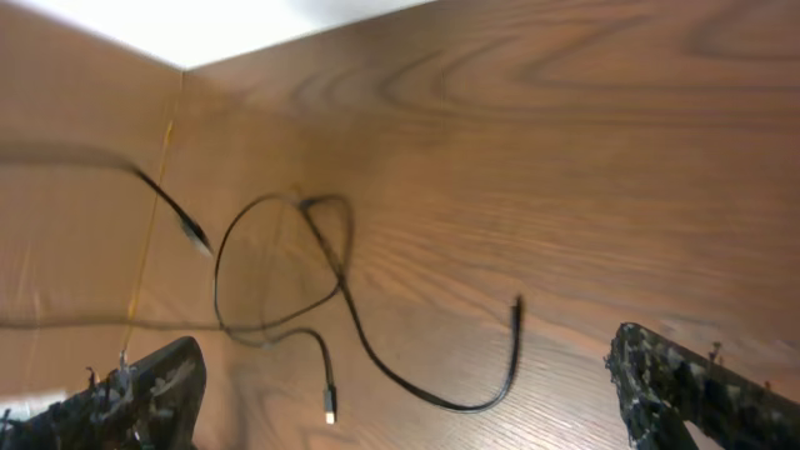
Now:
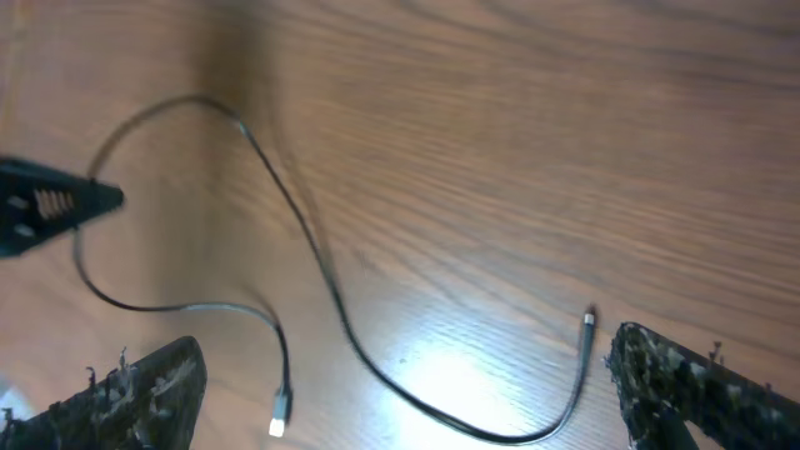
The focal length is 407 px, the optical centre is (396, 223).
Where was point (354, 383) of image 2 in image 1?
[366, 377]
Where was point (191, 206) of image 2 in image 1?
[263, 257]
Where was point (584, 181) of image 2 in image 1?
[505, 203]
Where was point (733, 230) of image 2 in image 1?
[601, 224]
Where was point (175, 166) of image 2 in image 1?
[254, 229]
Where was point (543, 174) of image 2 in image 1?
[479, 202]
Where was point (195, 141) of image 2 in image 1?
[266, 210]
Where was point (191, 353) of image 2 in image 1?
on the gripper
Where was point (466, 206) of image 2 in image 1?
[433, 232]
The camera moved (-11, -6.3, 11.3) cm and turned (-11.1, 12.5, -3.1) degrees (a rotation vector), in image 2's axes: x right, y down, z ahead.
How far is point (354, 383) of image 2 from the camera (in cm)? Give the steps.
In image 1: (366, 377)
Lens distortion: small
Corrected for the turn = (366, 377) rotated by (11.1, -12.5, 3.1) degrees = (271, 292)
Disparity in y = 292 - 383 = -91 px
Pixels from centre = 292 - 223 = 69 px
Depth = (focal length × move down - pixels from centre × move ahead) / disparity = (407 × (-6.3) - 69 × 11.3) / (-91) = (-2564.1 - 779.7) / (-91) = -3343.8 / (-91) = 36.7 cm
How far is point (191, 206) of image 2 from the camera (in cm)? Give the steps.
In image 1: (263, 257)
Lens distortion: small
Corrected for the turn = (263, 257) rotated by (11.1, -12.5, 3.1) degrees = (155, 166)
Disparity in y = 166 - 206 = -40 px
Pixels from centre = 166 - 223 = -57 px
Depth = (focal length × move down - pixels from centre × move ahead) / disparity = (407 × (-6.3) - (-57) × 11.3) / (-40) = (-2564.1 - (-644.1)) / (-40) = -1920 / (-40) = 48.0 cm
